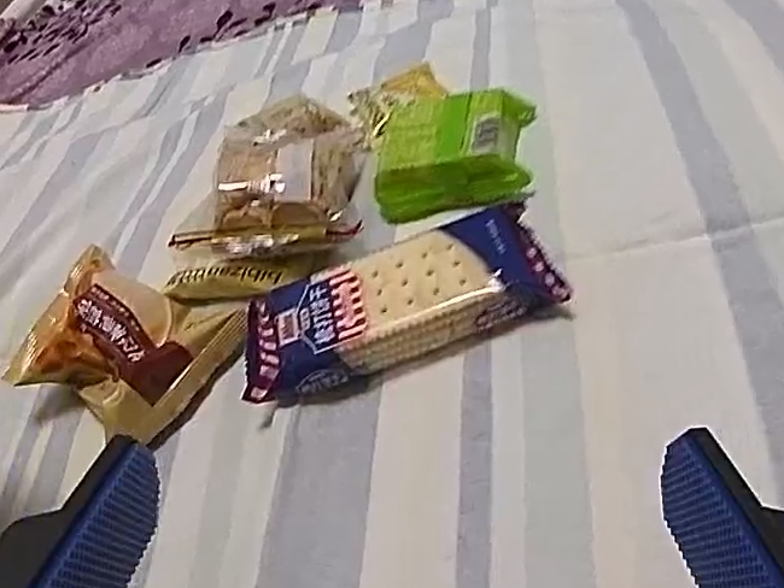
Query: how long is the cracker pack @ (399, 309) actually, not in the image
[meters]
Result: Roughly 0.120 m.
